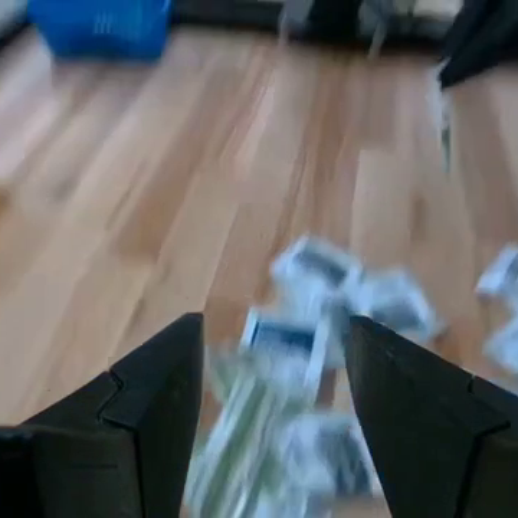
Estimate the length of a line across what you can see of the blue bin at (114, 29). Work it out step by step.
Real size ≈ 14.1 cm
Edge pixels: (38, 30), (167, 30)
Apparent size = 167 − 38 = 129 px
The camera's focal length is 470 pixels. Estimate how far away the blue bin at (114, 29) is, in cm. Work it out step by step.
Depth = focal length × real size / apparent size = 470 × 14.1 / 129 = 51.4 cm
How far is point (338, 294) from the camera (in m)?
0.31
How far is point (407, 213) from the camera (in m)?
0.37
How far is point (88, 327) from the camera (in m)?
0.29
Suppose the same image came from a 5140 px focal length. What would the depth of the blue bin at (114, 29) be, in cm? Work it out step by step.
Depth = focal length × real size / apparent size = 5140 × 14.1 / 129 = 561.8 cm
